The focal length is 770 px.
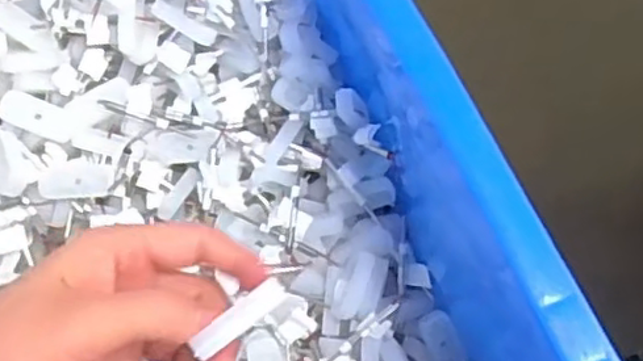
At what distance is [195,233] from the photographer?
1.091 ft

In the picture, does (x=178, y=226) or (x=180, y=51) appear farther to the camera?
(x=180, y=51)

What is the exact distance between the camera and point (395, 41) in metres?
0.320

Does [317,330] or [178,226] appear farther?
[317,330]

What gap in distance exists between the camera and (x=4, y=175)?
17.60 inches

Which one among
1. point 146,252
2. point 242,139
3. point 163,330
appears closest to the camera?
point 163,330

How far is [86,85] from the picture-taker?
0.487 m

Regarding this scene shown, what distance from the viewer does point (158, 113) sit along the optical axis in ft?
1.588

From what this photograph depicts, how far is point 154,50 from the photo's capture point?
0.478 metres

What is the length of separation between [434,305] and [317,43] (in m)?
0.178

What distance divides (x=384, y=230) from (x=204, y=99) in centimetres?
14.0

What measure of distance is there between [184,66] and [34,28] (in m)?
0.095

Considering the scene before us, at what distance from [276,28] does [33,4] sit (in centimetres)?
15.1

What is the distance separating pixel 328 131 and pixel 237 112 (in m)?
0.062

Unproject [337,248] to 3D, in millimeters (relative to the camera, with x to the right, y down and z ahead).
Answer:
(10, 43, 487)

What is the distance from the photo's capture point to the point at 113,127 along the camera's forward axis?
481mm

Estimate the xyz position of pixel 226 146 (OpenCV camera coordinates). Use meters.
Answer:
(-0.059, -0.021, 0.484)

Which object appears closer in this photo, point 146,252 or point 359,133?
point 146,252

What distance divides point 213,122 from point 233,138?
0.64 inches

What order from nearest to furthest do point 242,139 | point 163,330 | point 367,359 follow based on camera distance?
point 163,330 → point 367,359 → point 242,139

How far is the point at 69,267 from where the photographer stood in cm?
31.2

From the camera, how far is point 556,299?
0.274 m

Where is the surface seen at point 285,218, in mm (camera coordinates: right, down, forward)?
(-22, 23, 473)
